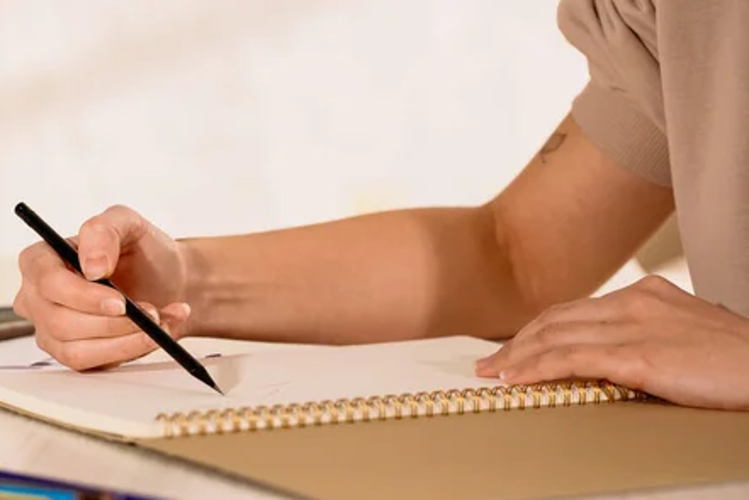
The black pencil at (128,303) from the colored pencil at (24,490), distance, in m? Answer: 0.330m
how far away is the black pencil at (128,303) from the camera in this shot
Use m. Answer: 1.241m
Depth comparison between the spiral binding at (394,409) and the colored pencil at (24,490): which is farther? Answer: the spiral binding
Quick one: the spot at pixel (272,281) or the spot at pixel (520,487), which is farther out from the camera? Answer: the spot at pixel (272,281)
Can you tell how far the spot at pixel (483,409) is from the camera, in m? Answer: 1.114m
Depth estimate for the spot at pixel (529,284), please. Use m. Answer: 1.666m
Tell me the distance between the spiral binding at (394,409) and the spot at pixel (520,487). Use m. Answer: 0.151m
